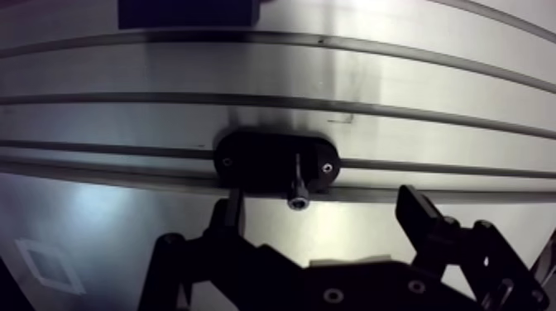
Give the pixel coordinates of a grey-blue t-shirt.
Can't see any grey-blue t-shirt.
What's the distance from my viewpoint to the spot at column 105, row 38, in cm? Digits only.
22.1
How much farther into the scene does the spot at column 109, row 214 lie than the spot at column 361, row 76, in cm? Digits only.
5.9
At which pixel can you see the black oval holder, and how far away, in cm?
column 278, row 161, 25.3 cm
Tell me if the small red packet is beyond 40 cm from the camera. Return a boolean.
No small red packet in view.
